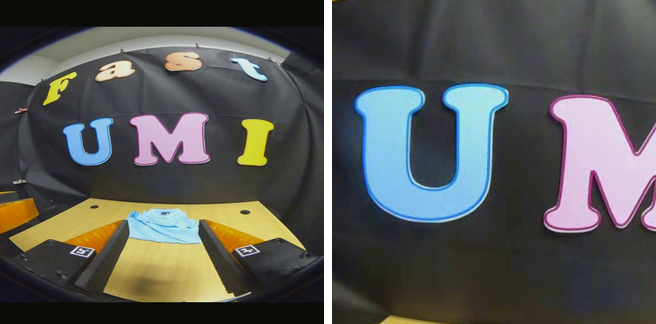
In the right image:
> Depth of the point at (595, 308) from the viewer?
71.7cm
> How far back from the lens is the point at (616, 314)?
71.3cm
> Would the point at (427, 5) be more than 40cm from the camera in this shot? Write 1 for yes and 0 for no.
1
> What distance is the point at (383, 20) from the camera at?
73.4cm
